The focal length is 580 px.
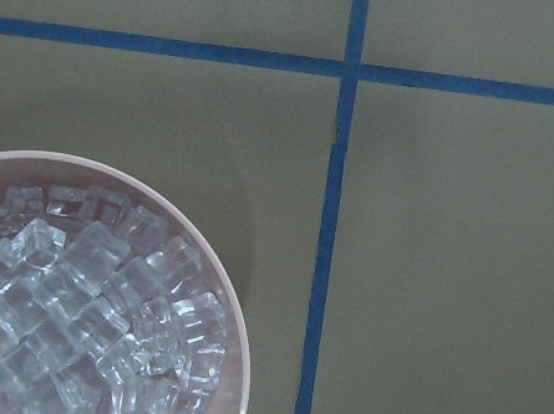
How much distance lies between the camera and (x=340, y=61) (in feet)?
1.175

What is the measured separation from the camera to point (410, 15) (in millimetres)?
361

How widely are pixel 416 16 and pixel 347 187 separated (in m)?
0.111

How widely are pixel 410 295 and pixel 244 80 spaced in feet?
0.553

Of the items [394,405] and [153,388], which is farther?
[394,405]

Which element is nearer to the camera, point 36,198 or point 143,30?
point 36,198

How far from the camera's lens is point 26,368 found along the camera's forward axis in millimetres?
294

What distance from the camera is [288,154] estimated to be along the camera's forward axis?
357 mm

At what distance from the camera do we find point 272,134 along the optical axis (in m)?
0.356

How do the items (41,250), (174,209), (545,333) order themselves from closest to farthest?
(174,209) < (41,250) < (545,333)

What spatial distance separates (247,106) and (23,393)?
8.17 inches

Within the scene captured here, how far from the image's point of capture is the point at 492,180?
1.201 ft

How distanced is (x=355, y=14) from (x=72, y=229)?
211 mm

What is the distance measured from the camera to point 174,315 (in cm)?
30.2

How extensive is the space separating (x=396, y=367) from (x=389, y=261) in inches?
2.64

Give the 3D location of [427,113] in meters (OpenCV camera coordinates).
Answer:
(0.092, -0.057, 0.363)

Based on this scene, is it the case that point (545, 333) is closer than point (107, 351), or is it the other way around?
point (107, 351)

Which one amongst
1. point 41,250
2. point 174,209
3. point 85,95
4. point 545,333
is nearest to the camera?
point 174,209

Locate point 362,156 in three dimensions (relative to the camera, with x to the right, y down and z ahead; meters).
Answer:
(0.053, -0.031, 0.360)

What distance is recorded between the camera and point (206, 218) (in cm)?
35.5

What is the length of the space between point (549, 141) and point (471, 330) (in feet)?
0.415

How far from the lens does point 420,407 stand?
36.6cm

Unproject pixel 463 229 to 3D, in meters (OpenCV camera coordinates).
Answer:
(0.115, 0.014, 0.366)
